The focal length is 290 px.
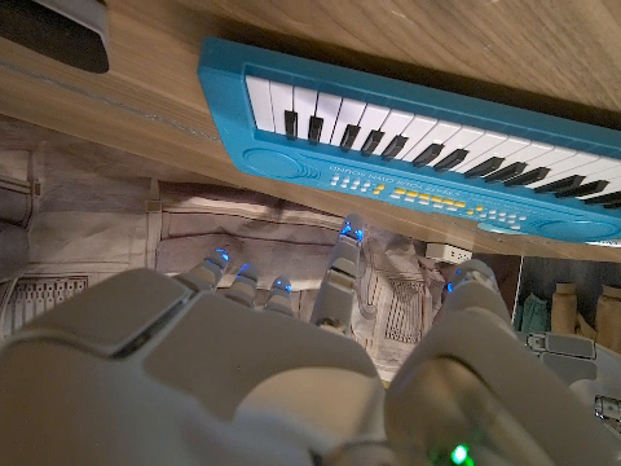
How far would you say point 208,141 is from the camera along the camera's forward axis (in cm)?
41.9

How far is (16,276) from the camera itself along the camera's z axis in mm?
469

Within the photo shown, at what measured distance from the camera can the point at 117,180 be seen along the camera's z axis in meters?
0.550

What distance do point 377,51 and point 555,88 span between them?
117mm

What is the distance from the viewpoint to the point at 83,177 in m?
0.523

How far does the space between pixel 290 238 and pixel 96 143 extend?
17.65 inches

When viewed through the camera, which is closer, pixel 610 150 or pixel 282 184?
pixel 610 150

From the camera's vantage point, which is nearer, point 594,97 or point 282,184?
point 594,97

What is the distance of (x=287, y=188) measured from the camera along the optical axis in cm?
60.6

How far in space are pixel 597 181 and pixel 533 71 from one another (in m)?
0.113

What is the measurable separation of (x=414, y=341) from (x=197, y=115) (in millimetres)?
841

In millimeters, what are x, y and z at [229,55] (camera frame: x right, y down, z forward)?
(-52, -105, 186)

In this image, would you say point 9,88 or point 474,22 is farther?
point 9,88

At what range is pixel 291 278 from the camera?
765 millimetres

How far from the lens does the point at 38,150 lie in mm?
504

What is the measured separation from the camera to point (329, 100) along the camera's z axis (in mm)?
196

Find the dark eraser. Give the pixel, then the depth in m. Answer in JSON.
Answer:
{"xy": [58, 31], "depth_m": 0.182}

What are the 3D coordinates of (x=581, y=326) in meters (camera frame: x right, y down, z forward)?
(1.378, 0.443, 1.462)
